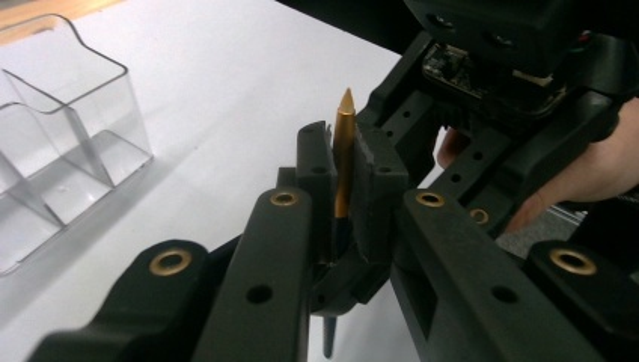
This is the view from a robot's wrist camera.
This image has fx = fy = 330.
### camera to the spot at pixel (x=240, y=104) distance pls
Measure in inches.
13.4

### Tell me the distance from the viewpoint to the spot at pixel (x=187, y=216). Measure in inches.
9.9

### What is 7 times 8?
Seven times eight is 56.

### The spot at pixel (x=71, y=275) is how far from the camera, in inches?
8.3

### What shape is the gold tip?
A pointed cone

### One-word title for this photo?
Grip

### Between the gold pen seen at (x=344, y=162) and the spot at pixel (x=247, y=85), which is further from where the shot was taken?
spot at pixel (x=247, y=85)

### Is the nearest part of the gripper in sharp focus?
No, it's somewhat blurry

